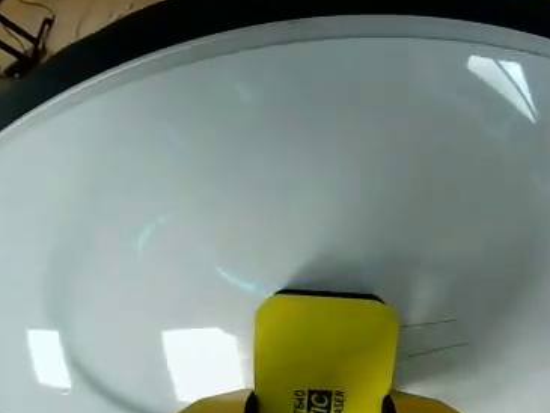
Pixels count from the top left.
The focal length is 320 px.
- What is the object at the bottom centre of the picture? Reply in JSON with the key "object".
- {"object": "eraser"}
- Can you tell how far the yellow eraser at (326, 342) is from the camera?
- approximately 91 mm
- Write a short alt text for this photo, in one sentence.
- A yellow eraser is held by a gripper against a glossy white surface with a few thin dark lines on it.
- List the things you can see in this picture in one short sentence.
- There is a yellow eraser, parts of a gripper, a shiny white surface with thin dark lines and bright reflections, and a dark object in the top left corner.
